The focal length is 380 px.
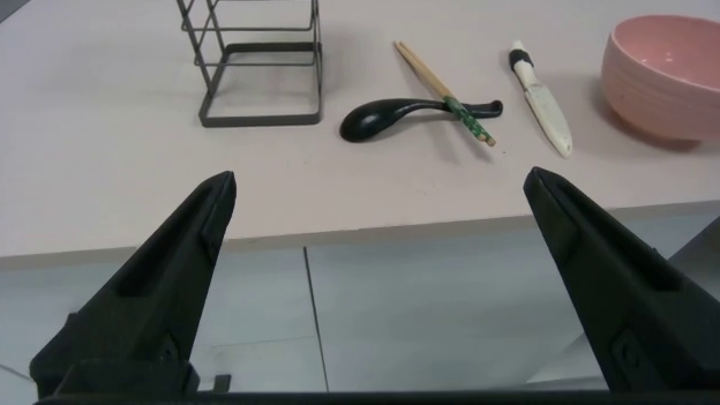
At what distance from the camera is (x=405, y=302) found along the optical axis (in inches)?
15.68

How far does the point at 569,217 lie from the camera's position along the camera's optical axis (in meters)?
0.103

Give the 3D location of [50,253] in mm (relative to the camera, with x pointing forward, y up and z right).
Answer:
(259, -36, -219)

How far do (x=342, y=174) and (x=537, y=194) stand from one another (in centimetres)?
20.5

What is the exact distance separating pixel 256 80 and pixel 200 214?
1.134 ft

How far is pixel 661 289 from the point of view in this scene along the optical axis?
0.081m

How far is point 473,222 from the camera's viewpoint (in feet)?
0.922

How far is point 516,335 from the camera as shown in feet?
1.699

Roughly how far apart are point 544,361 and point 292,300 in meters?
0.506

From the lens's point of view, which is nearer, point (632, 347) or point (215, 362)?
point (632, 347)

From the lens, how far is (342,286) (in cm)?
35.3

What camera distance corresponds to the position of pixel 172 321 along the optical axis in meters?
0.080

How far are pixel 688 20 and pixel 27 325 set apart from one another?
730 millimetres

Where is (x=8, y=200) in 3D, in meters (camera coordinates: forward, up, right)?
(0.293, 0.002, -0.281)

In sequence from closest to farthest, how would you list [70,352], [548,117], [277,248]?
[70,352] < [277,248] < [548,117]

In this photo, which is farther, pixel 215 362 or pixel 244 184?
pixel 215 362

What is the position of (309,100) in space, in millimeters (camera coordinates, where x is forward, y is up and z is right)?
(383, 104, -52)

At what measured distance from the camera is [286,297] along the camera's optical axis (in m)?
0.360

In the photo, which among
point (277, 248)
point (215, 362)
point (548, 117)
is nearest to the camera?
point (277, 248)

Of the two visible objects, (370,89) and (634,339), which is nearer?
(634,339)

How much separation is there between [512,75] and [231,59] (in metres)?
0.331

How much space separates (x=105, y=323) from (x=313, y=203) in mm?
222

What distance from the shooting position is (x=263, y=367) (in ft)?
1.667
